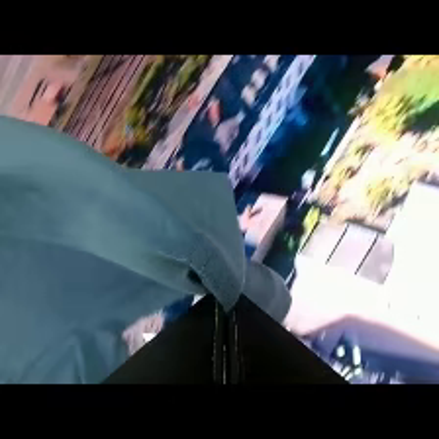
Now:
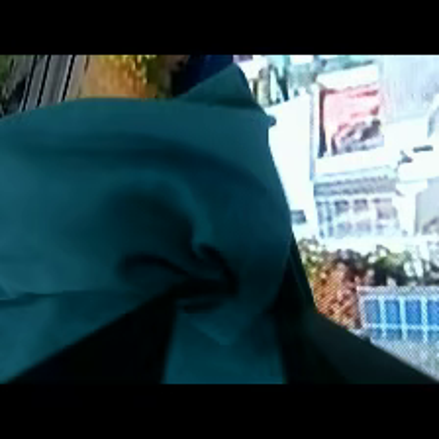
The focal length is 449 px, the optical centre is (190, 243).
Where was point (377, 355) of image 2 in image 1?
on the gripper
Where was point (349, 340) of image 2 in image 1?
on the gripper
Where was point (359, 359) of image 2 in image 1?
on the gripper
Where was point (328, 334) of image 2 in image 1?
on the gripper
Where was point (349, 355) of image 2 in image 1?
on the gripper
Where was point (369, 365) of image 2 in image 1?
on the gripper
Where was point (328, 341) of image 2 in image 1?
on the gripper
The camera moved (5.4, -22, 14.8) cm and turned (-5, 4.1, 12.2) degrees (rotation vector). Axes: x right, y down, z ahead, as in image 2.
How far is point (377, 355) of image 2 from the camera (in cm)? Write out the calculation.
In image 1: it moves with the camera, so can't triangulate
Depth by eye ≈ 11.6 cm
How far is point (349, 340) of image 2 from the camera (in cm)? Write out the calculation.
In image 1: it moves with the camera, so can't triangulate
Depth by eye ≈ 12.6 cm
